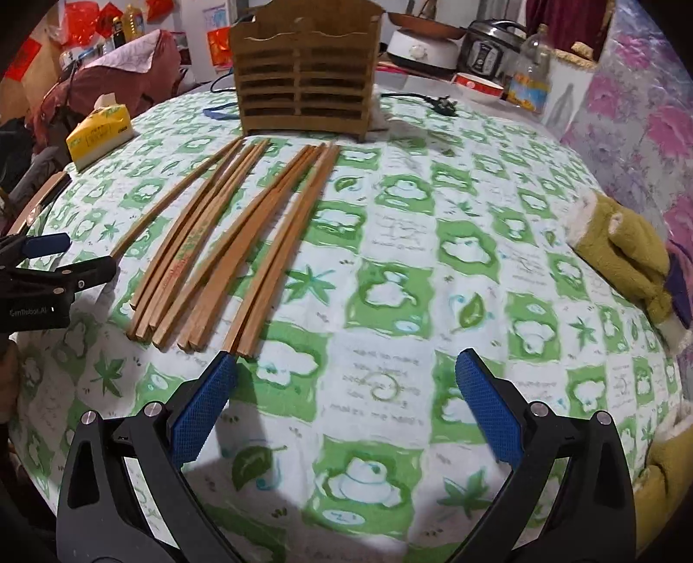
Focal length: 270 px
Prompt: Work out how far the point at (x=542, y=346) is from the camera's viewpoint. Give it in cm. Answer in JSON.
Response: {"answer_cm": 12.0}

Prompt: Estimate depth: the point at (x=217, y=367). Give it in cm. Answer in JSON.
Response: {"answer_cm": 9.1}

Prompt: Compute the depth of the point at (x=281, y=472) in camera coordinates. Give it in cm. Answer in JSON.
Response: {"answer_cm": 8.3}

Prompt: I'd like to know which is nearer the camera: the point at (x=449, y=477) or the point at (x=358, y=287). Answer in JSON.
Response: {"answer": "point at (x=449, y=477)"}

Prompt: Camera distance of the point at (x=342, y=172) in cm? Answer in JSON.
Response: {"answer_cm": 20.7}

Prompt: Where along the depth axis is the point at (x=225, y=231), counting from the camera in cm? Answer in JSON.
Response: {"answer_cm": 15.7}

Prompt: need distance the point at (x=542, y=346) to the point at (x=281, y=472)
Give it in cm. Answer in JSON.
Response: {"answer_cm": 15.0}

